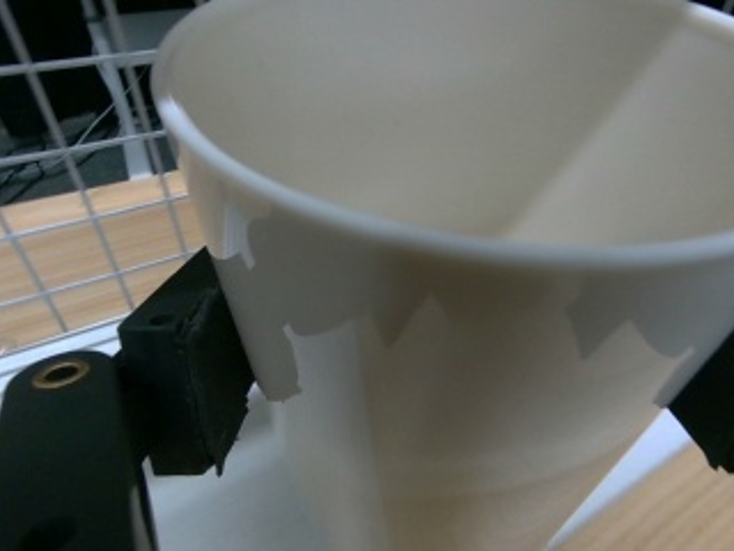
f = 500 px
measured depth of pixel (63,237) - 270 mm.
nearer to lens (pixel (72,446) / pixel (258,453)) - Pixel (72,446).
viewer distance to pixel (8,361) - 197 mm.
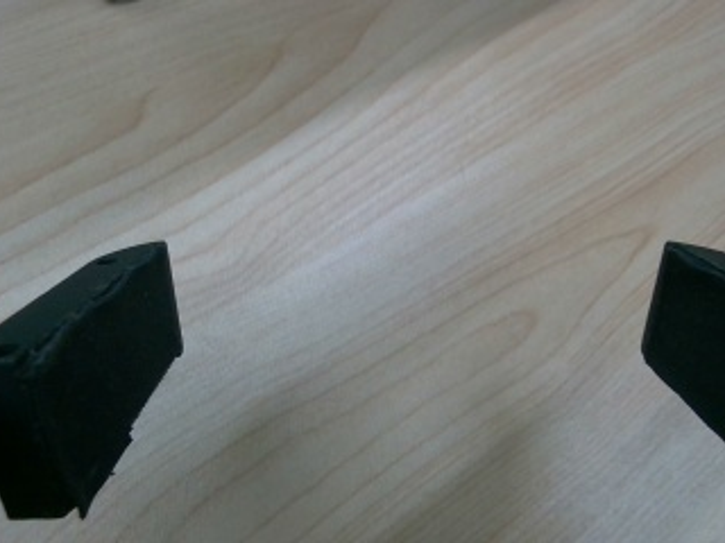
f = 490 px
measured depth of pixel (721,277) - 71 mm.
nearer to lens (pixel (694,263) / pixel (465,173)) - Pixel (694,263).
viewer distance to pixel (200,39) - 183 mm.
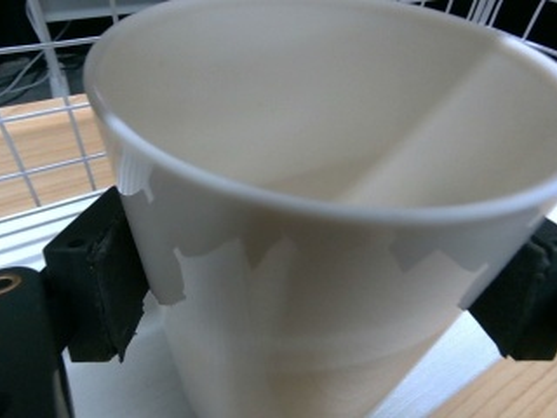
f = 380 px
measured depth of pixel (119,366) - 123 mm.
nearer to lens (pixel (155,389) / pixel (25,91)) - Pixel (155,389).
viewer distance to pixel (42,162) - 216 mm.
